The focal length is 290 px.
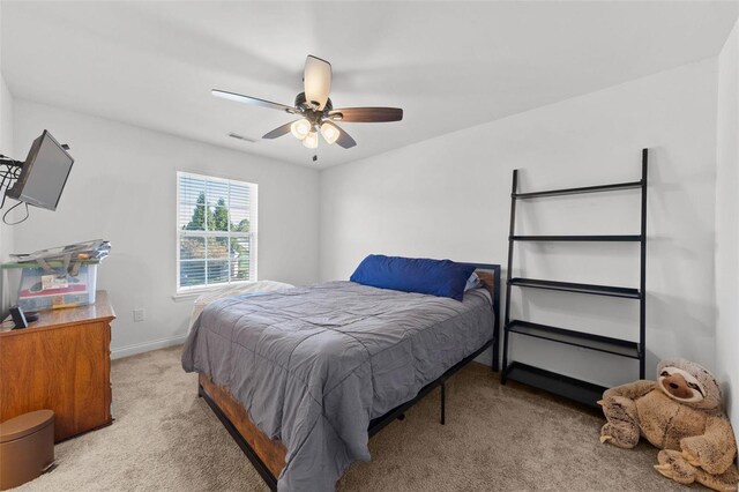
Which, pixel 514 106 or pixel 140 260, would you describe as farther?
pixel 140 260

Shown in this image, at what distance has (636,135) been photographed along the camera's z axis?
218 centimetres

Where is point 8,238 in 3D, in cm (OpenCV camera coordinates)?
(-287, -6, 231)

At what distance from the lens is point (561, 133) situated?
2523 millimetres

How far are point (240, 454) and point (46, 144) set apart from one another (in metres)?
2.14

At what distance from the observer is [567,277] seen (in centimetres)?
249

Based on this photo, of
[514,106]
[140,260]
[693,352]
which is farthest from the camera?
[140,260]

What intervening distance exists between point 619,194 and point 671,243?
470 millimetres

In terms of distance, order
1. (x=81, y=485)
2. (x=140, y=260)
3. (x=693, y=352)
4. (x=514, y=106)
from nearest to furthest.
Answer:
1. (x=81, y=485)
2. (x=693, y=352)
3. (x=514, y=106)
4. (x=140, y=260)

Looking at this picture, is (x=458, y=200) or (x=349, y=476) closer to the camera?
(x=349, y=476)

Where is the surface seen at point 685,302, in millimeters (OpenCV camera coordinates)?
(2174, 385, 2004)

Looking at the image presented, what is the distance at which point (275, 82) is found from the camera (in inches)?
85.8

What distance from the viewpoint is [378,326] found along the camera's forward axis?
1643mm

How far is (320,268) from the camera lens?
489 cm

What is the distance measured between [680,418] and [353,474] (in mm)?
1851

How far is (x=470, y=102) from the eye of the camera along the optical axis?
2.54 meters

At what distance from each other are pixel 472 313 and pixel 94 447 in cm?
261

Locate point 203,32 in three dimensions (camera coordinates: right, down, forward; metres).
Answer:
(-0.97, -1.24, 1.70)

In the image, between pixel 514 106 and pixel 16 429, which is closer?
pixel 16 429

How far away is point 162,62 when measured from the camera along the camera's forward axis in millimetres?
1987

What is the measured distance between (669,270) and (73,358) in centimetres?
398

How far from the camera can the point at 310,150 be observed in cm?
382

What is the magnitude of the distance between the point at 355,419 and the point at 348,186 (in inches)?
143
